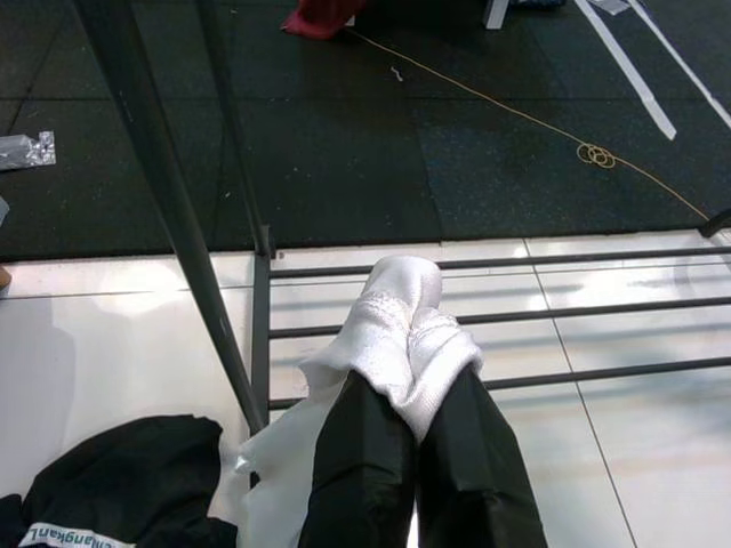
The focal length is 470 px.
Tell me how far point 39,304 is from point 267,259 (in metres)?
0.423

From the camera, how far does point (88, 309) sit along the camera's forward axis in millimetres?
804

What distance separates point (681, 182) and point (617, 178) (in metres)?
0.162

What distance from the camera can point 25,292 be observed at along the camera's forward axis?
2.656 feet

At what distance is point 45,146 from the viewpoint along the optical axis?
966mm

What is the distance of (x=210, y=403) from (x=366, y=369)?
73.3 centimetres

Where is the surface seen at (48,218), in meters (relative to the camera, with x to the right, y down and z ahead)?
(-0.620, -0.109, 0.884)

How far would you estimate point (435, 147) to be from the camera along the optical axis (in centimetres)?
107.8

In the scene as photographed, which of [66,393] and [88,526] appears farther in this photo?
[66,393]

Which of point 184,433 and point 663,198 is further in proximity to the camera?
point 663,198

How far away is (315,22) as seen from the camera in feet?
4.144

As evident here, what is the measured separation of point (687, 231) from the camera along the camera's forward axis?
3.384 ft

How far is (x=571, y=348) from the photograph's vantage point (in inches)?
33.32

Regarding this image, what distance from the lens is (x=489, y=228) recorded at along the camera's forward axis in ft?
3.160

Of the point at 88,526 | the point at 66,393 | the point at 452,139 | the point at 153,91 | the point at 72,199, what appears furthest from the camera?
the point at 452,139

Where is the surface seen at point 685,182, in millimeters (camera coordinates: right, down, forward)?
(752, -222, 1099)

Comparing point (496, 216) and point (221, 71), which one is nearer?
point (221, 71)

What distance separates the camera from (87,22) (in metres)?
0.179

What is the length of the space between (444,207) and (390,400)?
94.2 centimetres

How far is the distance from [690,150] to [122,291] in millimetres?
1345

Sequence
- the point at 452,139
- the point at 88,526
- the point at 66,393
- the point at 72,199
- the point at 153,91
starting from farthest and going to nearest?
the point at 452,139
the point at 72,199
the point at 66,393
the point at 88,526
the point at 153,91

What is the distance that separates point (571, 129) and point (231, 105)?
36.38 inches

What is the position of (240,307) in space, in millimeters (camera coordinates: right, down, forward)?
(-233, 59, 829)
